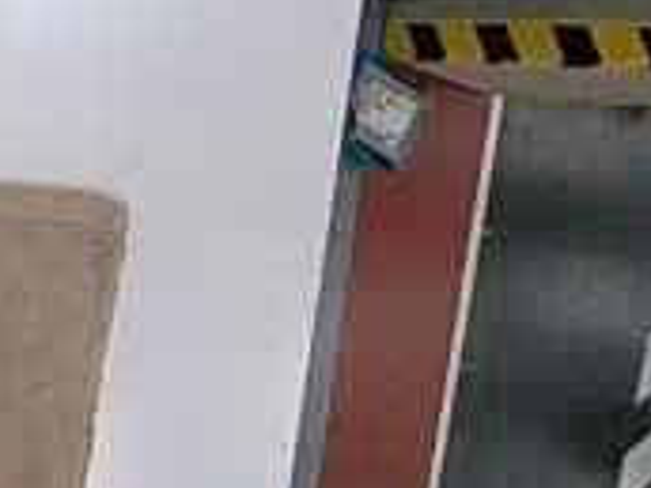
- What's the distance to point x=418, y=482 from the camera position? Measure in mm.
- 3080 millimetres
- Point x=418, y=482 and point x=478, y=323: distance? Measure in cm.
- 67.3 centimetres
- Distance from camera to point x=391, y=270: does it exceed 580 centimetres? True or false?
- false
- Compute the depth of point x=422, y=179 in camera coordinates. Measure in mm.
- 2661 millimetres
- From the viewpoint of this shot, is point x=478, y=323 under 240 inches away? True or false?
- true
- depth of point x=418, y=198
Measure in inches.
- 104.6 inches
